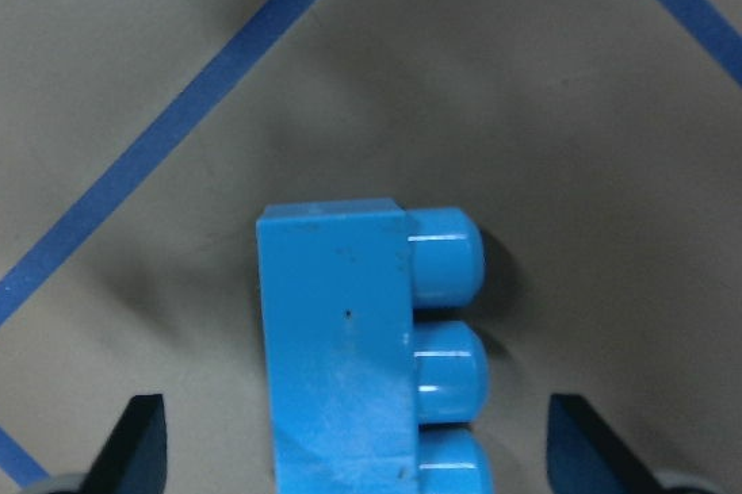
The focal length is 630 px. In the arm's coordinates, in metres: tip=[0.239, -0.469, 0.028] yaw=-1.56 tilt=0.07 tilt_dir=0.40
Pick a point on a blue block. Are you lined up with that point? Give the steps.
Blue block: at (360, 375)
Spot straight below the gripper: (361, 406)
Error right in the picture ~ 0.000 m
Error up in the picture ~ 0.009 m
Picture right, in the arm's axes = (cos(yaw), sin(yaw)) = (cos(-1.56), sin(-1.56)) = (0.011, -1.000)
Picture up, in the arm's axes = (-sin(yaw), cos(yaw)) = (1.000, 0.011)
Move = error right * picture right + error up * picture up = 0.000 * (0.011, -1.000) + 0.009 * (1.000, 0.011) = (0.009, 0.000) m
New position = tip + move = (0.239, -0.469) + (0.009, 0.000) = (0.248, -0.469) m
Distance to move = sqrt(0.009**2 + 0.000**2) = 0.009 m
Lined up (within 0.02 m)? 0.009 < 0.02, so yes
